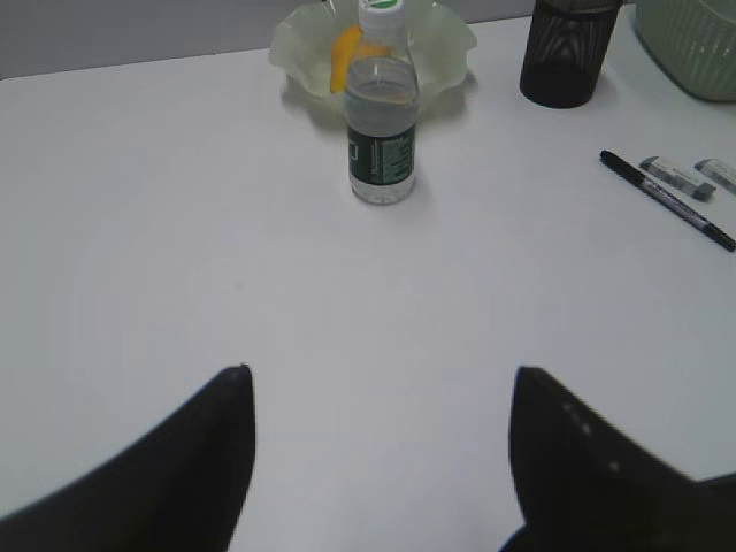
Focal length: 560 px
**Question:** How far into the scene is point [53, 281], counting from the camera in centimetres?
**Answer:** Approx. 45.4 centimeters

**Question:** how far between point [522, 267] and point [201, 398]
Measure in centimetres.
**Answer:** Approx. 38.7 centimeters

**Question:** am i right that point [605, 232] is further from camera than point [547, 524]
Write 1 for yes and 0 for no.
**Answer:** 1

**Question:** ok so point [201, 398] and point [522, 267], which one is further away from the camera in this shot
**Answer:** Point [522, 267]

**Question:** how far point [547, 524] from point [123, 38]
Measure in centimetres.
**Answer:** Approx. 68.5 centimeters

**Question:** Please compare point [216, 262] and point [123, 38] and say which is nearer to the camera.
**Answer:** Point [216, 262]

